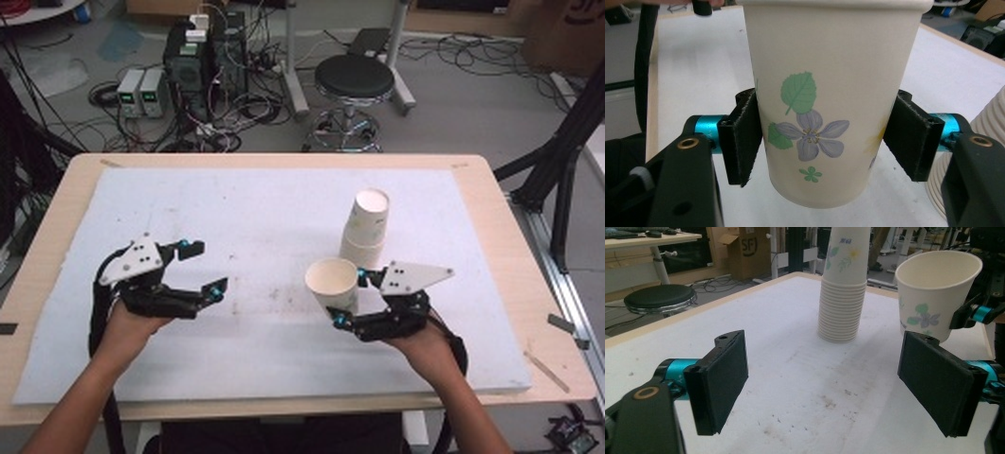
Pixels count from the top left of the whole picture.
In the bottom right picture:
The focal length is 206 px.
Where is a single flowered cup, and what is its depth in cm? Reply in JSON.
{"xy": [935, 293], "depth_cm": 18.5}
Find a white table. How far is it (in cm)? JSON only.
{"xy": [794, 369], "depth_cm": 29.1}
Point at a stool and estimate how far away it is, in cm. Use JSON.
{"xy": [658, 298], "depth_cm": 100.9}
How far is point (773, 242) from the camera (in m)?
2.229
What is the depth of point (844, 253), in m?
0.283
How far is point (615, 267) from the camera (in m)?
1.641
